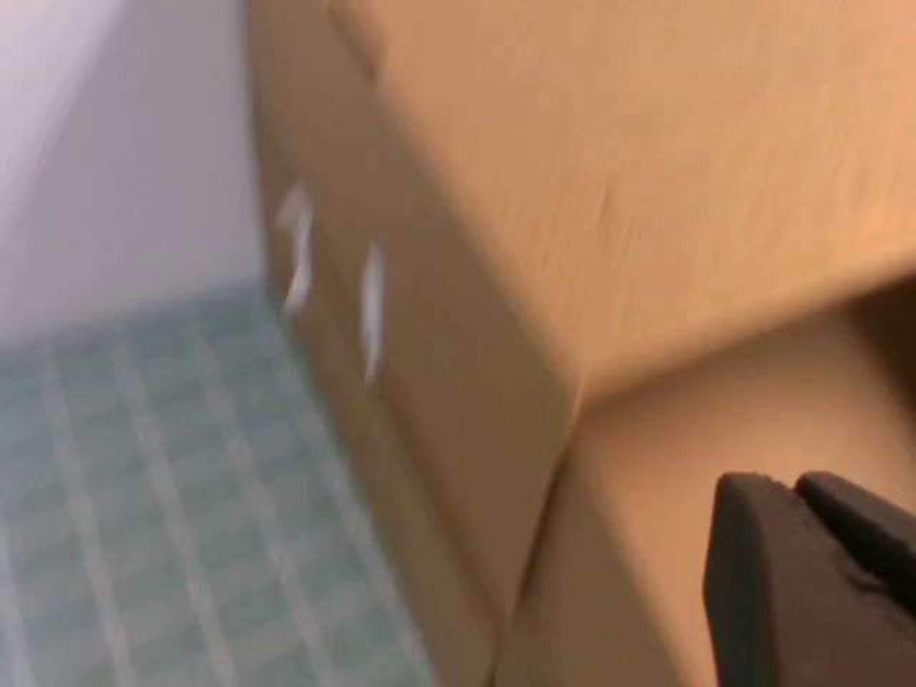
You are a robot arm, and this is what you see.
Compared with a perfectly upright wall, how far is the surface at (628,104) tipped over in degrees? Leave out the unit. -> 88
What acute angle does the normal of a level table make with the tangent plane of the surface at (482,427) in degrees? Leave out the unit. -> 6
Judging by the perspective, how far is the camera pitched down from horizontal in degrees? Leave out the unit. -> 50
